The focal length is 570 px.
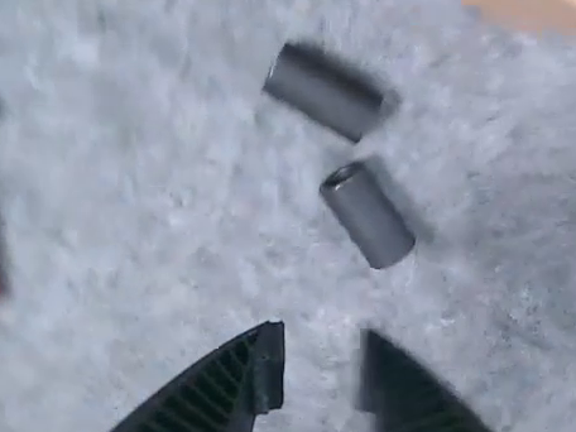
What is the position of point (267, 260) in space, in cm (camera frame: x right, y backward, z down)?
(-0.8, -20.7, 1.6)

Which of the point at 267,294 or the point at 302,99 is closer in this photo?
the point at 302,99

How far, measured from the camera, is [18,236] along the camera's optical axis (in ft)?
0.675

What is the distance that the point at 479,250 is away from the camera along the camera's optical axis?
0.206 metres

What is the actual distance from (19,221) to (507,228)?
0.172 meters

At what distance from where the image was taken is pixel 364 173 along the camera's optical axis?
18.3cm

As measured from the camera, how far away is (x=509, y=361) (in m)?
0.220

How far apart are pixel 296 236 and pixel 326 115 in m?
0.048

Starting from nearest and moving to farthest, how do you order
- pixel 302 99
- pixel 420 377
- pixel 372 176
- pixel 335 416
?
pixel 420 377 → pixel 302 99 → pixel 372 176 → pixel 335 416

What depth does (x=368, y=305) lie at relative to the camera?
0.213 meters

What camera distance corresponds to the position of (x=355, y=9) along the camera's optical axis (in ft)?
0.600

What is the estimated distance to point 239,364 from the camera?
112mm

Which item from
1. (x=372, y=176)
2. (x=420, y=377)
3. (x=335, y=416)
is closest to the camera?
(x=420, y=377)

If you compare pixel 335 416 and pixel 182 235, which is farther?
pixel 335 416

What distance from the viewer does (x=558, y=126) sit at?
0.193m

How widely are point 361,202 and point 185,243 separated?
0.216 ft

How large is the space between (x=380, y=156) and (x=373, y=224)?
0.084ft

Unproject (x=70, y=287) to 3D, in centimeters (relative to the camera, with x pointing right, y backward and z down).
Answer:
(-7.8, -21.2, 2.6)

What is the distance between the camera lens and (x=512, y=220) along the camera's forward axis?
0.202m

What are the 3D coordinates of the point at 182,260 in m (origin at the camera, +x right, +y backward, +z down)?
(-0.038, -0.208, 0.016)

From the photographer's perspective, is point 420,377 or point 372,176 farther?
point 372,176

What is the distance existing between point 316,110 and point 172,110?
49 millimetres

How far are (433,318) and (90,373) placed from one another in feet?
0.439
